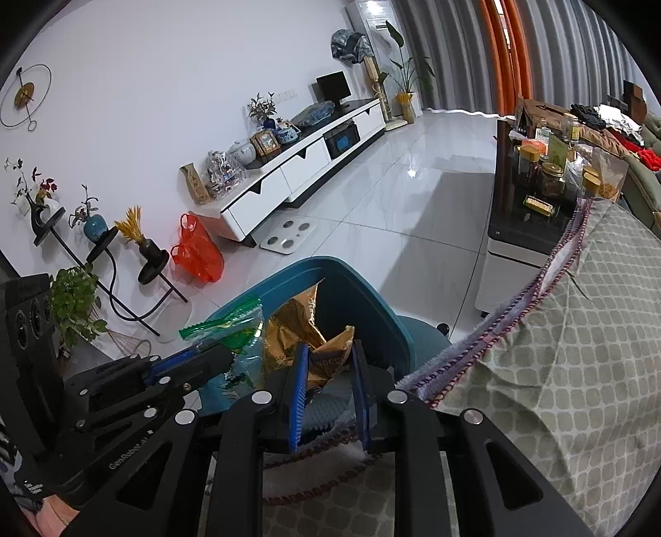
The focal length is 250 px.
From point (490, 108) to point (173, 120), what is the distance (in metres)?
3.287

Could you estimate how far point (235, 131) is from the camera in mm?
1455

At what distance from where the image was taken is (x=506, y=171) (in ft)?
2.268

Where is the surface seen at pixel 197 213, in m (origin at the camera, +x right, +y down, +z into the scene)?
(-0.805, -0.440, 1.381)

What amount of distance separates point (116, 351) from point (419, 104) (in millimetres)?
3824

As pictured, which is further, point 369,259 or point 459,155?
point 459,155

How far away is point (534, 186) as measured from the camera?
1.904 feet

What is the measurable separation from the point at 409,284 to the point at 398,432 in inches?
40.11

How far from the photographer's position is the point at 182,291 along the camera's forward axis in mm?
1475

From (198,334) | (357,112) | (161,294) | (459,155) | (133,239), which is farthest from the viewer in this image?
(357,112)

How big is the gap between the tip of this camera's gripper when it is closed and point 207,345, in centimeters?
7.9

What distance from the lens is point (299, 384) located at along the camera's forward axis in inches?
3.45

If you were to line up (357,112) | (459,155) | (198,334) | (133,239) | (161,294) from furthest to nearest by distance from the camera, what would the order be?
(357,112) → (459,155) → (161,294) → (133,239) → (198,334)

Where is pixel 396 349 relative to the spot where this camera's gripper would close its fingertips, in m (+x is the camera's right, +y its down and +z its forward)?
(0.057, 0.017, 0.073)

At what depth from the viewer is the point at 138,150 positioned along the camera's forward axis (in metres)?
0.992

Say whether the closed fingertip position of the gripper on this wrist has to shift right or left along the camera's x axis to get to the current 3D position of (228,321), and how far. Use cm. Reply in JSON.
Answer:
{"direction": "left", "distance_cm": 6.3}

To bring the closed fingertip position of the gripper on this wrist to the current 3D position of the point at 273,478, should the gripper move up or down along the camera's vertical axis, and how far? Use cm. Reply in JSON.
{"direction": "down", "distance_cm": 6.1}

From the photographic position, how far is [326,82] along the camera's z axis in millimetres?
1818

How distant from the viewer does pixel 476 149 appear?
1.625m

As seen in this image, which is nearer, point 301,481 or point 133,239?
point 301,481

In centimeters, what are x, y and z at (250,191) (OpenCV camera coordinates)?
(-45.3, -55.1, 137.2)

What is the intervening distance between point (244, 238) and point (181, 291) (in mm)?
564

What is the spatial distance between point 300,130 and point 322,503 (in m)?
2.094

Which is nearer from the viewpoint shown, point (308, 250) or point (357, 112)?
point (308, 250)

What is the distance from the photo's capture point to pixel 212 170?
4.424 feet

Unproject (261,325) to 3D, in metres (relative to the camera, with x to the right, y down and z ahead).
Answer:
(-0.040, 0.025, 0.151)

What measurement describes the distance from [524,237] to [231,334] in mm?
693
